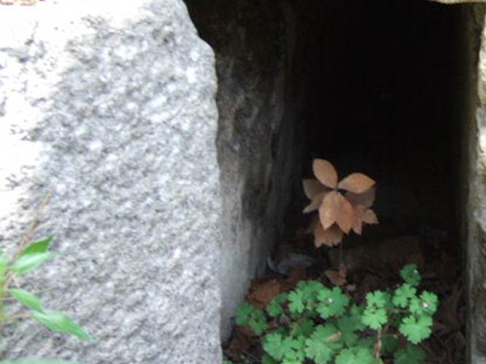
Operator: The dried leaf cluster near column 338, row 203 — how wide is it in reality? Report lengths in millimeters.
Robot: About 71 mm
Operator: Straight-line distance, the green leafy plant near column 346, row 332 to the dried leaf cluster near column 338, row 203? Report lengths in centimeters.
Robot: About 12.5 cm
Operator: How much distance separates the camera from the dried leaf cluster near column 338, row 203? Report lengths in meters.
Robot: About 1.197 m
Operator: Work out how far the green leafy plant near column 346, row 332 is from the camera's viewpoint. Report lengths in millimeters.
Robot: About 1172 mm
